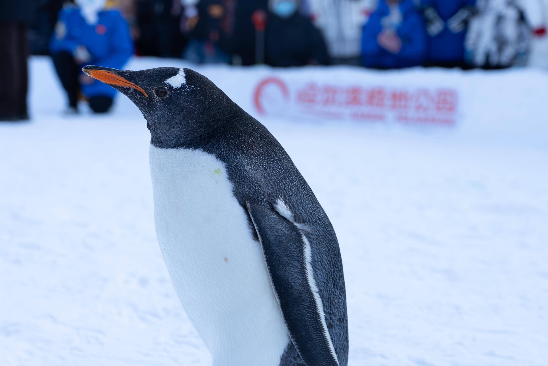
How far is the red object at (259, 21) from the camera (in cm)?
1157.0
